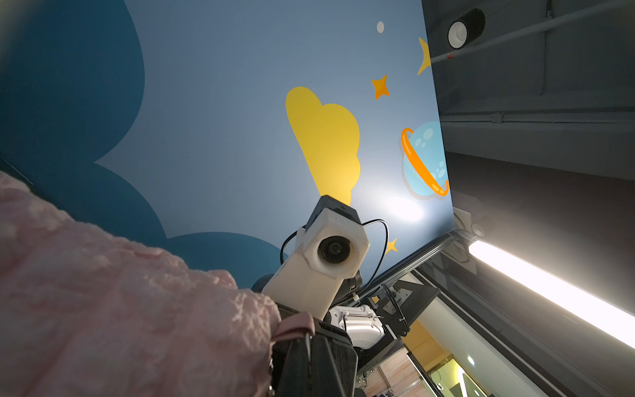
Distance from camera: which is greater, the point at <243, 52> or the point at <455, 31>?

The point at <455, 31>

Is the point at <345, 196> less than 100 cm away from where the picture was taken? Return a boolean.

True

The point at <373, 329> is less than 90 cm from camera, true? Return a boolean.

True

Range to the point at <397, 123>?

63.5 cm

